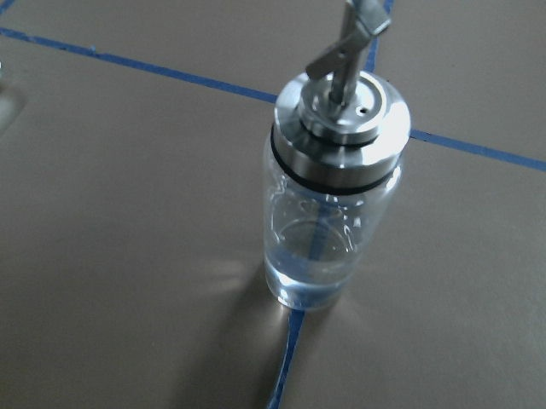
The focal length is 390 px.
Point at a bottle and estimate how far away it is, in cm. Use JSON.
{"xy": [336, 141], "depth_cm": 13.9}
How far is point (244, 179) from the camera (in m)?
0.33
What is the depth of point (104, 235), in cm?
29.9
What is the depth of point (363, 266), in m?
0.29
